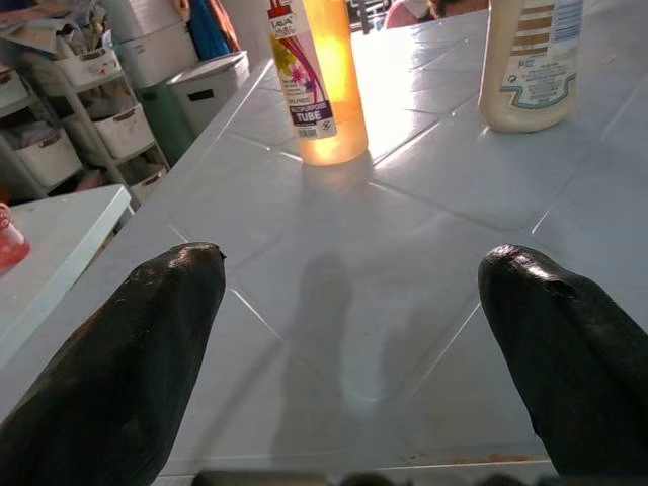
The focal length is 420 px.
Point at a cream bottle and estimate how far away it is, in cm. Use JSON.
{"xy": [532, 61], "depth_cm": 25.0}
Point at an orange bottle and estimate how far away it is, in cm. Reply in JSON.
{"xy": [325, 82], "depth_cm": 27.3}
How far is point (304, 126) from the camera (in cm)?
29.1
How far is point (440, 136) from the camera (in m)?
0.314
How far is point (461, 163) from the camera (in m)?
0.270
